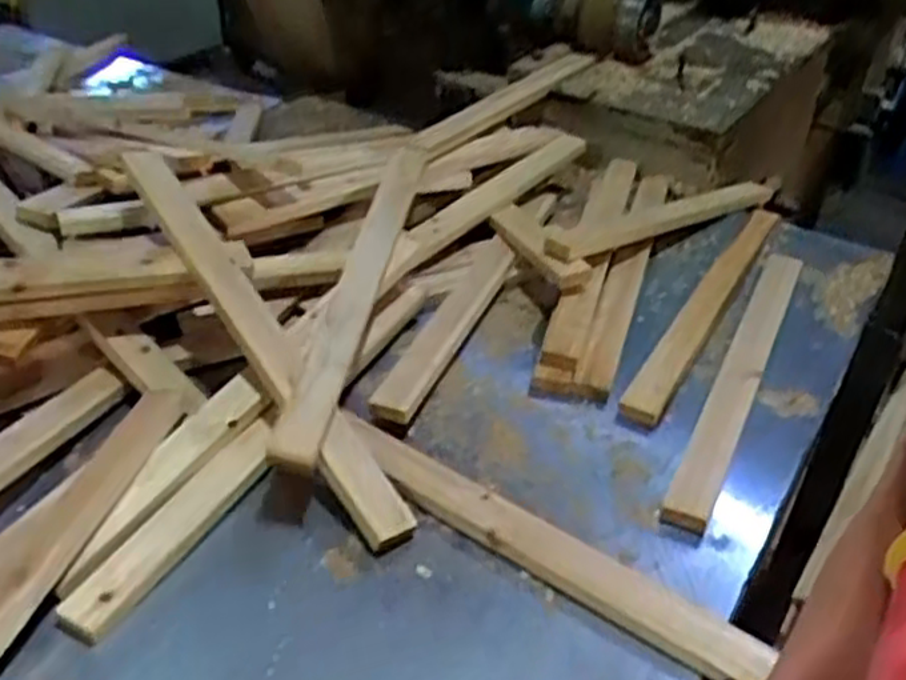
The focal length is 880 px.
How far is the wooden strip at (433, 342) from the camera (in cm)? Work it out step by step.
Opposite edges: (504, 243), (382, 420)
True size ≈ 24.0 cm
Size in pixels = √((504 − 382)² + (420 − 243)²) = 215 px
Depth = focal length × true size / size in pixels = 880 × 24.0 / 215 = 98.2 cm
